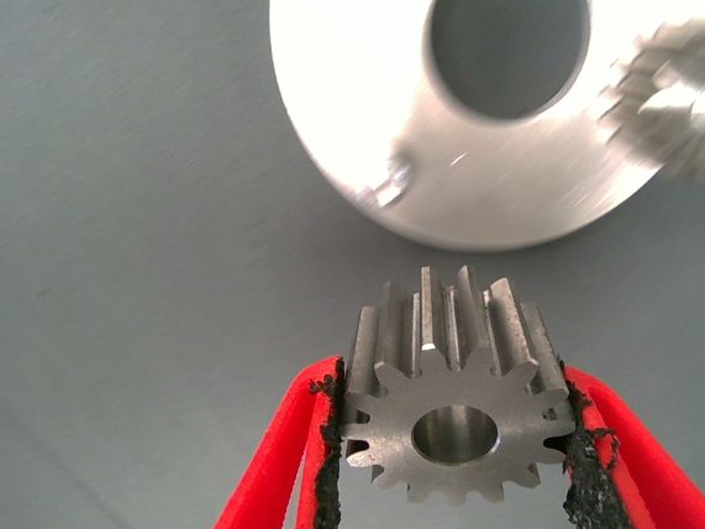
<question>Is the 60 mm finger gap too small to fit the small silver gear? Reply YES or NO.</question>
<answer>NO.</answer>
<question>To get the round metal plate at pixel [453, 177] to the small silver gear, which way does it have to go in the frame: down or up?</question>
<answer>Down.</answer>
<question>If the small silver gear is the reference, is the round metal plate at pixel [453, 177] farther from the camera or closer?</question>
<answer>Farther.</answer>
